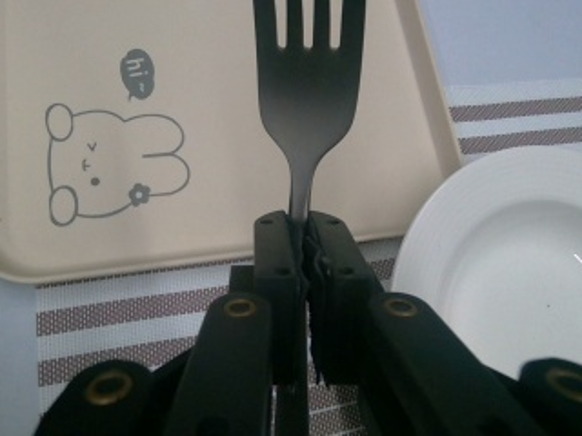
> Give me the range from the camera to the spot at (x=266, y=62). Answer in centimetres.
10.6
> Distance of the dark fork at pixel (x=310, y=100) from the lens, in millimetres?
107
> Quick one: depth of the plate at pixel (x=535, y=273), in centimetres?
24.2
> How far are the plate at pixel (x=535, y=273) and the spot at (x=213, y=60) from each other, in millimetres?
229
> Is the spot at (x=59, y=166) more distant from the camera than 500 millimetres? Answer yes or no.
No
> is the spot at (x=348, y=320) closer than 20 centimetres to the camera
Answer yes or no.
Yes
